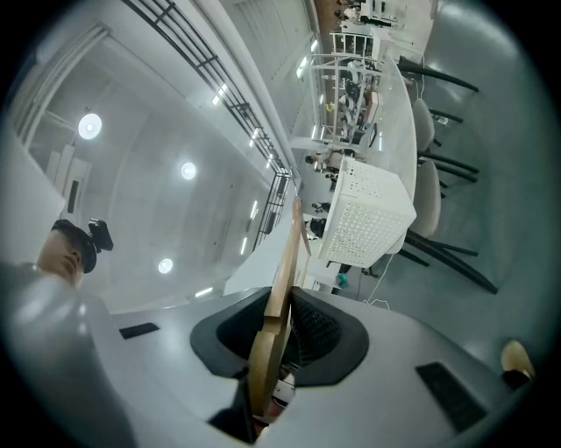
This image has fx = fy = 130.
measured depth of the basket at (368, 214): 28.6 centimetres
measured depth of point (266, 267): 389.1 centimetres
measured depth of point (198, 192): 399.4 centimetres
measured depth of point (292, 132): 362.7 centimetres
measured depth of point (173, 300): 361.2 centimetres
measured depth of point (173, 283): 364.8 centimetres
